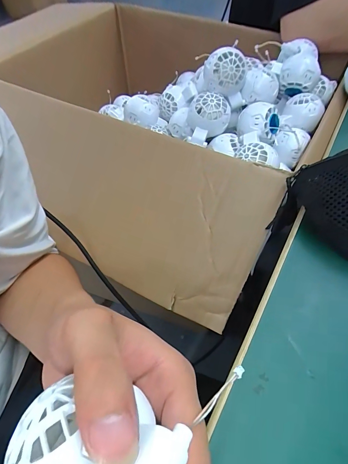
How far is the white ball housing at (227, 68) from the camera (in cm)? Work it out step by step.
Endpoints: (226, 46), (226, 96)
Actual size ≈ 7.3 cm
Size in pixels = 96 − 46 = 50 px
Focal length ≈ 280 px
Distance = focal length × actual size ÷ size in pixels = 280 × 7.3 ÷ 50 = 40.9 cm
